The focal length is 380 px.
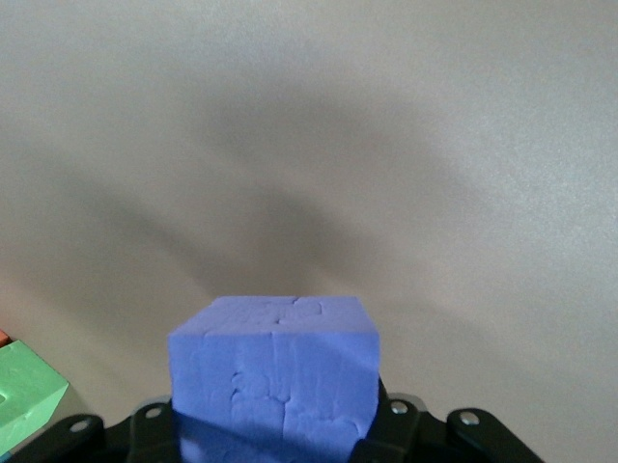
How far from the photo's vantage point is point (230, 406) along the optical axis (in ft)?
0.34

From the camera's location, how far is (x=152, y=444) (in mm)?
90

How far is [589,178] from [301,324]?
173 mm

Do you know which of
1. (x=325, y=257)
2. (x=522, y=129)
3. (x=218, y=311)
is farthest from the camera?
(x=325, y=257)

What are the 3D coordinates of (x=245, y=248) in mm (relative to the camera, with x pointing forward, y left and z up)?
(249, 44, -10)

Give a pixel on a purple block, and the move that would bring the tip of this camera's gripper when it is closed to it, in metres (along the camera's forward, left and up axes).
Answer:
[275, 372], offset (-0.062, -0.001, 0.022)

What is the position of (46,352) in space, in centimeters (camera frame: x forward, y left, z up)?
(32.2, 23.0, -10.4)

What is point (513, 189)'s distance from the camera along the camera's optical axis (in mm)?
199

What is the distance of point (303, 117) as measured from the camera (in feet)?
0.72

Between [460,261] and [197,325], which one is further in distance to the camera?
[460,261]

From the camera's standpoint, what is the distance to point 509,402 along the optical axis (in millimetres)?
226

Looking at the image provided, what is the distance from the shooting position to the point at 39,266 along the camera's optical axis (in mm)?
301

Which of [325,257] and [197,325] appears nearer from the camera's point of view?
[197,325]

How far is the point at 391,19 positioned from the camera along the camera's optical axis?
0.20 meters

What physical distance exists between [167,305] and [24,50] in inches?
8.01

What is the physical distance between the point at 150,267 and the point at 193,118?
11.3cm

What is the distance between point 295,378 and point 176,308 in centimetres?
19.8

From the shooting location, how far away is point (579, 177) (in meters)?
0.19
